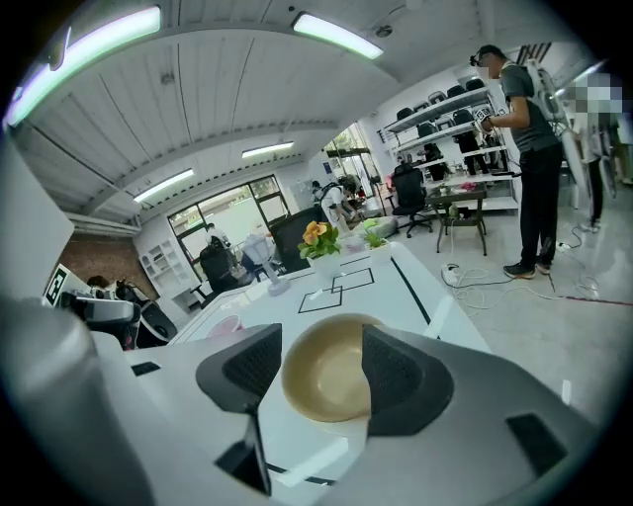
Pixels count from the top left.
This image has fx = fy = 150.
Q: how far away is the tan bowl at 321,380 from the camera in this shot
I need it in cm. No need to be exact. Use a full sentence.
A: Along the camera's viewing axis, the tan bowl at 321,380 is 15cm out.
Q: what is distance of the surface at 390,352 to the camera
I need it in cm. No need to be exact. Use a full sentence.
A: Measured from the camera, the surface at 390,352 is 6cm away.
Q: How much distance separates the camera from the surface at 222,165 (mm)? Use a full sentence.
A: Seen from the camera, the surface at 222,165 lies at a depth of 2906mm.
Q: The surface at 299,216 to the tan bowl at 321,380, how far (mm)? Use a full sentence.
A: The distance from the surface at 299,216 to the tan bowl at 321,380 is 1087mm.
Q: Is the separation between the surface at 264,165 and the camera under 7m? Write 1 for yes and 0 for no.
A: 1
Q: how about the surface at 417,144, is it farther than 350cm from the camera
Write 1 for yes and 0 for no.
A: 0
